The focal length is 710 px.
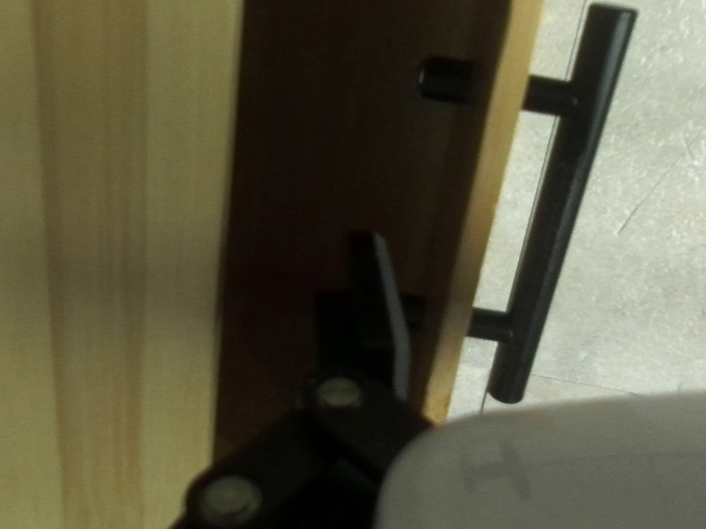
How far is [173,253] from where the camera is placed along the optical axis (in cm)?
14.5

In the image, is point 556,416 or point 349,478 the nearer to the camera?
point 556,416

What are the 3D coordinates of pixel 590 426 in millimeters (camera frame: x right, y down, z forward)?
(26, 18, 81)

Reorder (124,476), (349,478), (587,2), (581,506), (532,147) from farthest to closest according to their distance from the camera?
(532,147), (587,2), (124,476), (349,478), (581,506)

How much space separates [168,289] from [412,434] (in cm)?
7.2

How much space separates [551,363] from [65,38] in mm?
263

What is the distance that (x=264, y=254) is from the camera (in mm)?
293

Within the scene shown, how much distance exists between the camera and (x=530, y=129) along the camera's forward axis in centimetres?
28.5

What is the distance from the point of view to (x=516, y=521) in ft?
0.23

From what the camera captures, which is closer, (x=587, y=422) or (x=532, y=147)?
(x=587, y=422)

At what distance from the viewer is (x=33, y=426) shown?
17.3cm

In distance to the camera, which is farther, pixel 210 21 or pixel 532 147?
pixel 532 147

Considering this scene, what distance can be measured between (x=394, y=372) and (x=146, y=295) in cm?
6.3

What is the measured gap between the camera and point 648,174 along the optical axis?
0.941ft

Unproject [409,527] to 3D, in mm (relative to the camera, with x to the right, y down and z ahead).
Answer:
(6, 26, 72)

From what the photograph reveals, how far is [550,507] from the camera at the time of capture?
7.2cm

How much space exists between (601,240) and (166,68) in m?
0.22

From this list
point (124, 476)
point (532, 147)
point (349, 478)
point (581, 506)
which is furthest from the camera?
point (532, 147)

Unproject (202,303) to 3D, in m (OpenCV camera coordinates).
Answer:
(-0.032, 0.008, 0.150)

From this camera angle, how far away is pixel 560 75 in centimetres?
27.4

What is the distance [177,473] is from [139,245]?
0.06m

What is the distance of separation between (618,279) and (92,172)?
23.7cm

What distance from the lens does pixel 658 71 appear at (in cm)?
26.9
